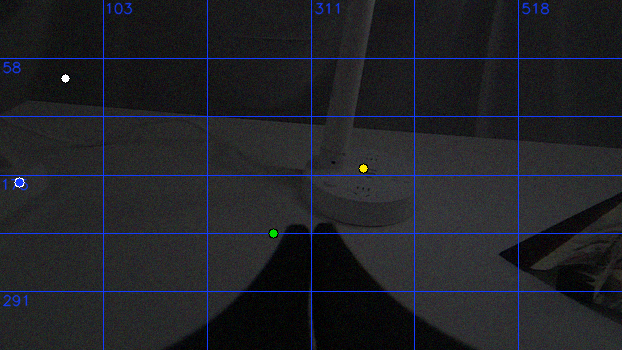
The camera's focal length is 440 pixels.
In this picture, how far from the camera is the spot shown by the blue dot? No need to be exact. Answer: About 48 centimetres
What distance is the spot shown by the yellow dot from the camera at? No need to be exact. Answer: About 55 centimetres
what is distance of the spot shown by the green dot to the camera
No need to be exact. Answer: About 47 centimetres
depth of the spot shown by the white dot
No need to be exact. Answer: About 161 centimetres
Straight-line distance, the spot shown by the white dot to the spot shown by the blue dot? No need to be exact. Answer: About 130 centimetres
